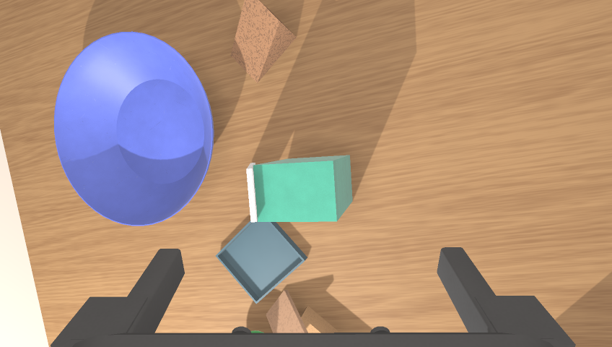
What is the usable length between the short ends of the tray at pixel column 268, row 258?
Around 9.6 centimeters
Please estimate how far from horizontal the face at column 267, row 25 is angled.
Around 38°
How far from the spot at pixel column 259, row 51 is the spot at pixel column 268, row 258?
Around 27.8 centimeters
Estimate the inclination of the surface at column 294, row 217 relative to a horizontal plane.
Around 0°
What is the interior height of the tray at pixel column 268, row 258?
Around 1.1 centimeters
